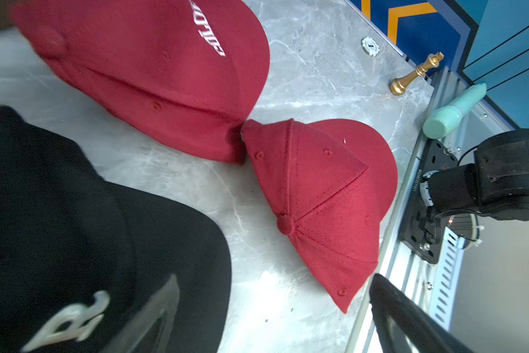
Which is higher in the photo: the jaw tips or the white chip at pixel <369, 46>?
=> In the photo, the white chip at pixel <369, 46> appears higher than the jaw tips.
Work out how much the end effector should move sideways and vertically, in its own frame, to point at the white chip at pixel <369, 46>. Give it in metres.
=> Go 0.18 metres right and 0.12 metres up.
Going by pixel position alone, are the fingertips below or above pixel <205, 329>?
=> In the photo, the fingertips are above pixel <205, 329>.
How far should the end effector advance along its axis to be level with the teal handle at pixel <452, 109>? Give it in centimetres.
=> Looks like 29 centimetres.
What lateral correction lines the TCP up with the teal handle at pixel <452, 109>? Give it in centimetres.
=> It's 31 centimetres right.
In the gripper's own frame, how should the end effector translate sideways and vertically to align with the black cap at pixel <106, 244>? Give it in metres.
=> Go 0.14 metres left and 0.04 metres down.
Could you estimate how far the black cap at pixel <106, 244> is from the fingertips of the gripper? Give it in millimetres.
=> 156 millimetres from the fingertips.
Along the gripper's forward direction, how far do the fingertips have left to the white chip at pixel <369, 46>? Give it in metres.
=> Approx. 0.38 metres.
